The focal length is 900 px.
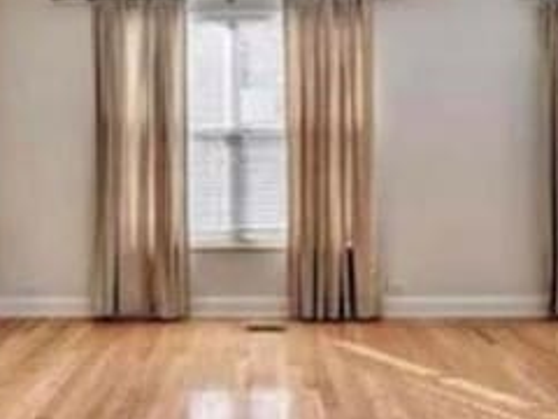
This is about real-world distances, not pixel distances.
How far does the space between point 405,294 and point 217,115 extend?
6.15 ft

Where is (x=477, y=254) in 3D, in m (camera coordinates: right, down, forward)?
(1.42, 0.31, 6.59)

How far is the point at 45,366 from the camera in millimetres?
5168

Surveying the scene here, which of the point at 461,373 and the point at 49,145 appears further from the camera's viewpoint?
the point at 49,145

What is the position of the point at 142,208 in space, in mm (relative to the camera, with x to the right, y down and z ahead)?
(-974, -13, 6432)

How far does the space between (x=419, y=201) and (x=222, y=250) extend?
1.47 meters

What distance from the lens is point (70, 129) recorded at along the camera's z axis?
654cm

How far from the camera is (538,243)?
6.56m

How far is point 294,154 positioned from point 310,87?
491 millimetres

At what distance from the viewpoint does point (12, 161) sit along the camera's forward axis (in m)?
6.57

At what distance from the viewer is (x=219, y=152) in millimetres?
6581

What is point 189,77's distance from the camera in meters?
6.47

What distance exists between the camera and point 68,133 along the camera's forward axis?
6.55m

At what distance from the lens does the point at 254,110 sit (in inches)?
258

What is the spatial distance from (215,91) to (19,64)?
1.46 m

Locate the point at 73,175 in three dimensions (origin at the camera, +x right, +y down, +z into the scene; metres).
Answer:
(-1.51, -0.25, 6.57)

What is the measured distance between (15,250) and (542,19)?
416 cm

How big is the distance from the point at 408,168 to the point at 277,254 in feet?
3.69

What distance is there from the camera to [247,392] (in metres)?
4.66

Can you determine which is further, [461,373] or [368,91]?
[368,91]
